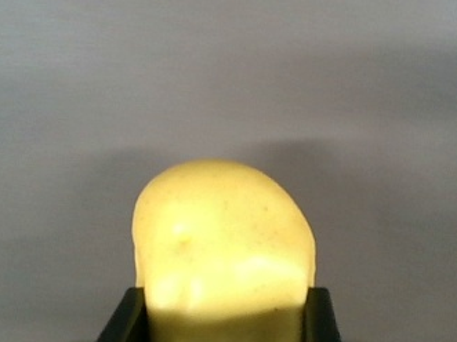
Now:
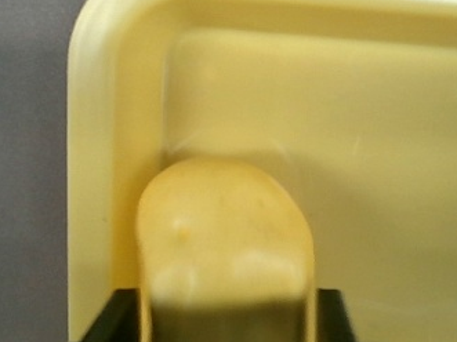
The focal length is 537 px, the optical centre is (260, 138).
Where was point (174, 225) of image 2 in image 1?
moved
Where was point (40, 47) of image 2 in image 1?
out of view
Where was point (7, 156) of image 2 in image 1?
out of view
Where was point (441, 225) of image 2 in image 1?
out of view
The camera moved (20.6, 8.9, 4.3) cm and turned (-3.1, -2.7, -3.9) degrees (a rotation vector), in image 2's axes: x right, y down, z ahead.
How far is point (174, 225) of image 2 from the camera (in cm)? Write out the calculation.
Same point in image 1: it moved, so can't triangulate
Depth by eye ≈ 15.7 cm
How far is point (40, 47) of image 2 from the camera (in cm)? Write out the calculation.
Same point in image 1: out of view, so can't triangulate
Depth by eye ≈ 19.3 cm
